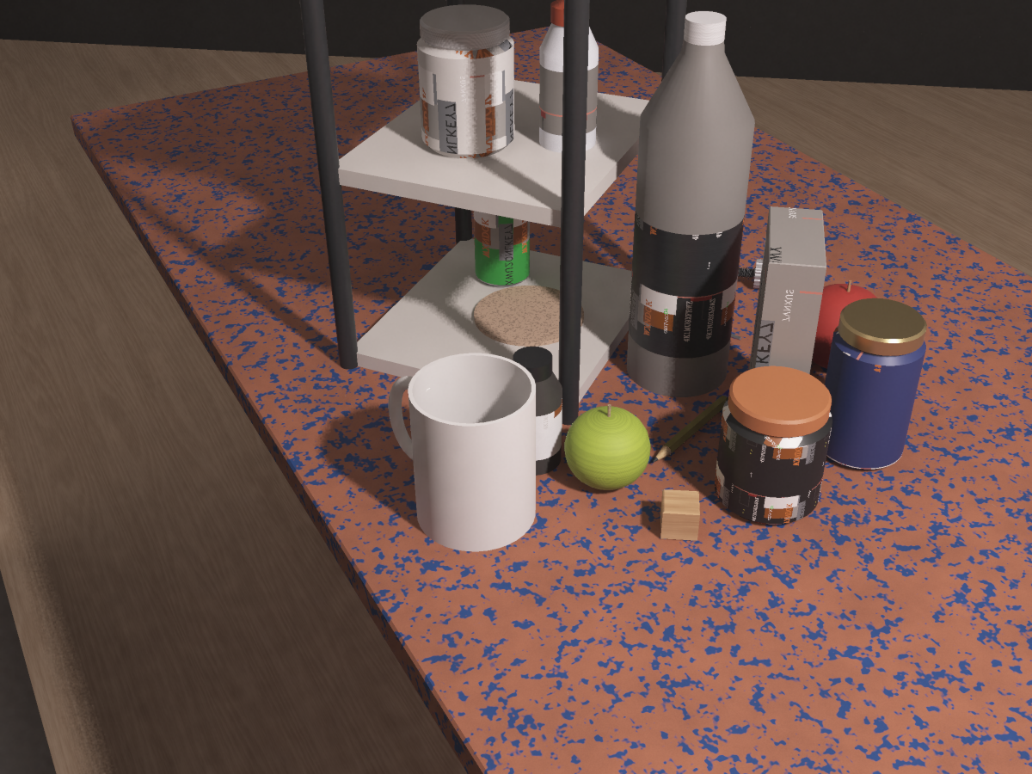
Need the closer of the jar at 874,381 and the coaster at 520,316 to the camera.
the jar
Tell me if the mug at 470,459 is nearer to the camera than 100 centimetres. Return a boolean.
true
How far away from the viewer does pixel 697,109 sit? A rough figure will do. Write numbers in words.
eighty-eight centimetres
